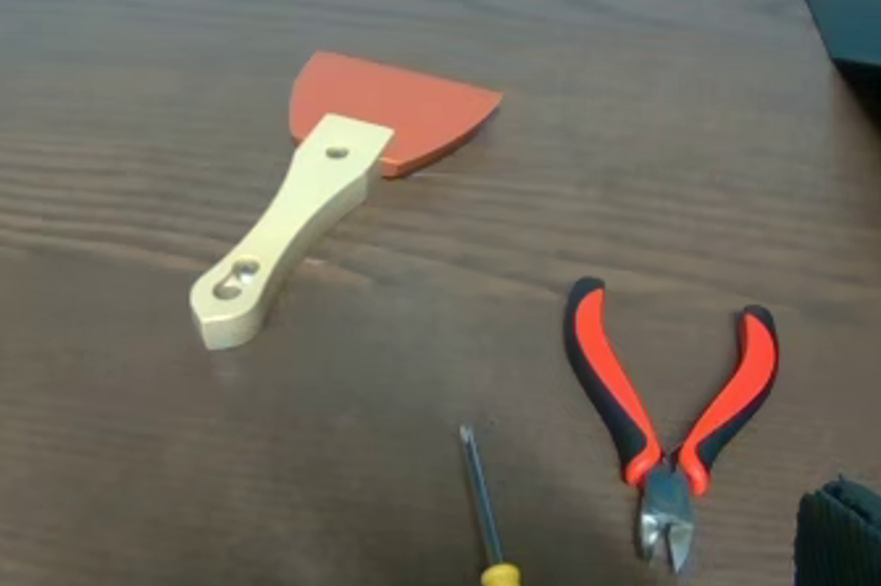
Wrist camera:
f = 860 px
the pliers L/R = right
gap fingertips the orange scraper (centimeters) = 30.2
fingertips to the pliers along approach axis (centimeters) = 12.3
